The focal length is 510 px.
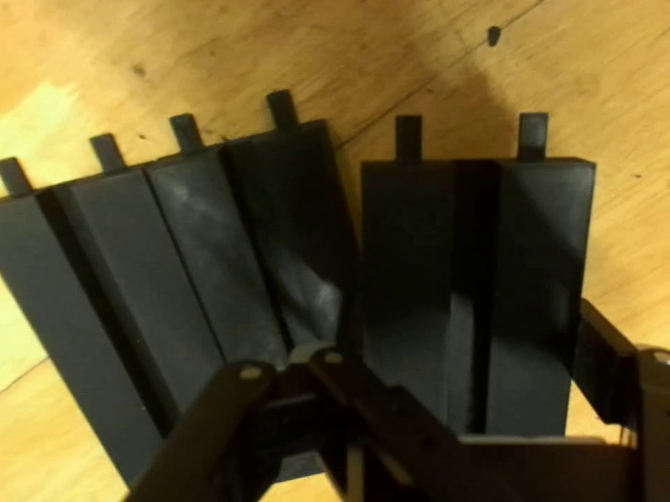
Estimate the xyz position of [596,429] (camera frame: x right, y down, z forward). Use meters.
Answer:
(0.131, 0.090, 0.247)

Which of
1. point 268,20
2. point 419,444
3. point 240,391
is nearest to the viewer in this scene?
point 419,444

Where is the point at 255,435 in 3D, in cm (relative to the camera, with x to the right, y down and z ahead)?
(-1.6, 3.7, 10.4)

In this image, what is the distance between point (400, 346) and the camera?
15.6 centimetres

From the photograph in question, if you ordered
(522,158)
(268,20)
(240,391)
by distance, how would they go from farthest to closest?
(268,20) → (522,158) → (240,391)

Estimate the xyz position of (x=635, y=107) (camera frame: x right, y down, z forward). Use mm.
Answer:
(114, -55, 187)

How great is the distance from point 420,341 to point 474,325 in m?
0.023

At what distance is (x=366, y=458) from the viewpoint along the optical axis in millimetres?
100

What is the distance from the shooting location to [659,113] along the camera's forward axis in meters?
0.188

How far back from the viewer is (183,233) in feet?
0.623

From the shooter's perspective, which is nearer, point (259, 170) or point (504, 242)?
point (504, 242)

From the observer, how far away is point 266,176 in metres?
0.186

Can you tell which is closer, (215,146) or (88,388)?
(215,146)

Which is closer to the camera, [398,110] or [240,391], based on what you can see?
[240,391]

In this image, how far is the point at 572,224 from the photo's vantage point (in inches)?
5.60

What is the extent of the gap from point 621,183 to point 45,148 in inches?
8.60

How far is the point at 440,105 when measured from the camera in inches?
7.33

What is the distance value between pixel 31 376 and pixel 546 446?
21.8 cm

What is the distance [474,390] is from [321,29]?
0.133 metres

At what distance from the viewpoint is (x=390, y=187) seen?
14.1 cm

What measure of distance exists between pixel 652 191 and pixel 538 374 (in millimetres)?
101

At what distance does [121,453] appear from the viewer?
0.228m

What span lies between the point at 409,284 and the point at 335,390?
0.050 metres
